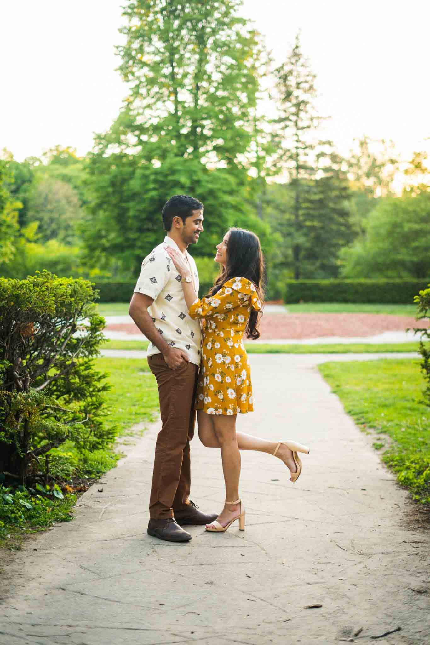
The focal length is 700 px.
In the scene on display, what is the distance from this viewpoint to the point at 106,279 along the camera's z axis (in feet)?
179

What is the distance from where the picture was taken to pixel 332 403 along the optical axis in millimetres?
9797

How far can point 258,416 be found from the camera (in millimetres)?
8664

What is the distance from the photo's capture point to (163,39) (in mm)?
26594

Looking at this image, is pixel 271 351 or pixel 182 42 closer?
pixel 271 351

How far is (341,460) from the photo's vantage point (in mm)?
6594

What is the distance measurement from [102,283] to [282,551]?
46.1 metres

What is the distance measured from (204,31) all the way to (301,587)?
1078 inches

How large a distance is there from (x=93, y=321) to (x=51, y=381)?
650 mm

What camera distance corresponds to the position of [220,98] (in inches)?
1065

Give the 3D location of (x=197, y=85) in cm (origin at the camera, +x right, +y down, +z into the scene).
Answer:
(-68, -955, 2827)

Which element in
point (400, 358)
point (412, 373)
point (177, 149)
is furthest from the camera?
point (177, 149)

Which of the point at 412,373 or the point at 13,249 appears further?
the point at 13,249

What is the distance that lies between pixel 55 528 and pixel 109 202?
2267cm

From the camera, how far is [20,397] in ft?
15.5

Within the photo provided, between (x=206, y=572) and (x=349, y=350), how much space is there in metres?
13.6

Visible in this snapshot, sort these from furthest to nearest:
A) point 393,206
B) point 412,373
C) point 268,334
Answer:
point 393,206
point 268,334
point 412,373

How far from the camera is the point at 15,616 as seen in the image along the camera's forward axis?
3.16 metres

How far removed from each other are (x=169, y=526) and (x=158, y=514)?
11 centimetres

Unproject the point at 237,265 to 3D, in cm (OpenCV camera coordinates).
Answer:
(15, -37, 455)

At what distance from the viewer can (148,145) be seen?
2555 cm

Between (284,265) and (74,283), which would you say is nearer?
(74,283)

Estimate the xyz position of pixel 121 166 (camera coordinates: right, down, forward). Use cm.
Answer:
(-356, -594, 2669)
